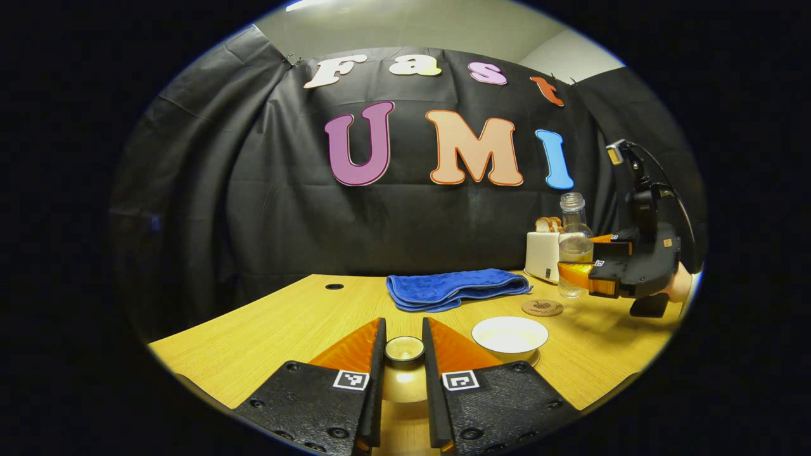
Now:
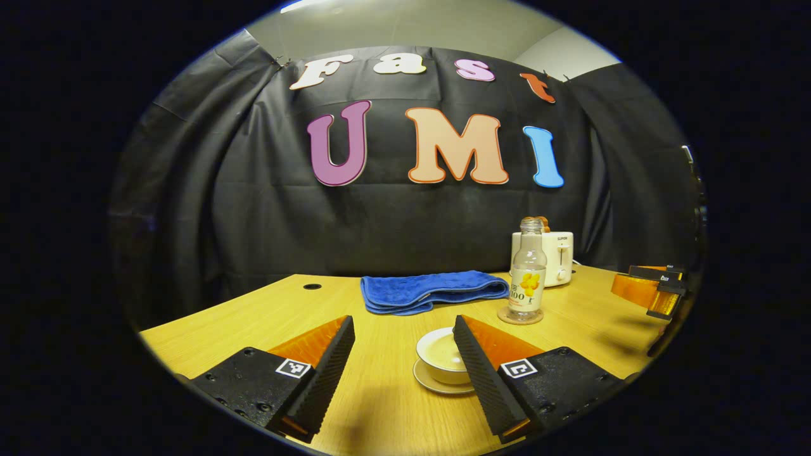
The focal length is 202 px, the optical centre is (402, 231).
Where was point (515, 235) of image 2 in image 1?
[530, 234]
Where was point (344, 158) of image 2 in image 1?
[365, 158]
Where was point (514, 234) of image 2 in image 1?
[529, 234]
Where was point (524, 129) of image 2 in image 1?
[537, 132]
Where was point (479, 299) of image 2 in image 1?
[502, 295]
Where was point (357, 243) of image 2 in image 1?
[378, 243]
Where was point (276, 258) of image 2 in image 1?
[293, 258]
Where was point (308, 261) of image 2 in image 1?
[326, 261]
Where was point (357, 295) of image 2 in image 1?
[383, 294]
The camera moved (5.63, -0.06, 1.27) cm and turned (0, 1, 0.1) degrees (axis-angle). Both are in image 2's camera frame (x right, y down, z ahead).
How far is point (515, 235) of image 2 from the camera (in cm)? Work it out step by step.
Same point in image 1: (530, 234)
Lens distortion: too large to triangulate
Estimated depth ≈ 61.5 cm
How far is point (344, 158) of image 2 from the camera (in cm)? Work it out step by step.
Same point in image 1: (365, 158)
Lens distortion: too large to triangulate
Estimated depth ≈ 61.9 cm
